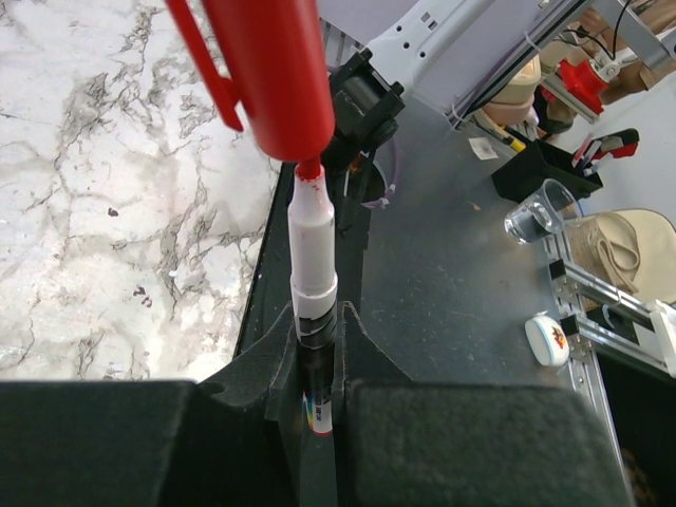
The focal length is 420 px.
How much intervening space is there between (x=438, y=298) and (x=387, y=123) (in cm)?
23.7

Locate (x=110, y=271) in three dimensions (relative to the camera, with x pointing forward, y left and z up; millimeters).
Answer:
(348, 195, -11)

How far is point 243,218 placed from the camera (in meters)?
0.442

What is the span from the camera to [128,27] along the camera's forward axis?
1.559 ft

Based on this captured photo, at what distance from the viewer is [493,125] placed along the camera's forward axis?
0.821 meters

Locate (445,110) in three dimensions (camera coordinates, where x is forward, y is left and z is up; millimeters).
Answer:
(779, -196, 280)

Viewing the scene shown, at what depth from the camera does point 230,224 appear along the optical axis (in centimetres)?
43.1

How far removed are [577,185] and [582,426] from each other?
32.22 inches

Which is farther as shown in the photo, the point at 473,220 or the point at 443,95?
the point at 443,95

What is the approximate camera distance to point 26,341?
296 millimetres

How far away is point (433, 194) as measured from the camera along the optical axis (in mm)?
645

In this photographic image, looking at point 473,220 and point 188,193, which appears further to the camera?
point 473,220

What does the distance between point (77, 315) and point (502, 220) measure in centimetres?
64.3

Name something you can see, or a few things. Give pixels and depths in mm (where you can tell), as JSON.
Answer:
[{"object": "clear cup", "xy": [539, 211]}, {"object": "cap", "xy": [265, 74], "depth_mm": 46}, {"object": "dark ledge", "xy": [465, 286], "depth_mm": 588}, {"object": "pen", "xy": [314, 248], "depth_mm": 82}]

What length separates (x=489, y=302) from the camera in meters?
0.603

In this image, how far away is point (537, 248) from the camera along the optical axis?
747 millimetres

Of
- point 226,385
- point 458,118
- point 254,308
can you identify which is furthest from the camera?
point 458,118

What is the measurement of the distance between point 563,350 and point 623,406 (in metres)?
0.317
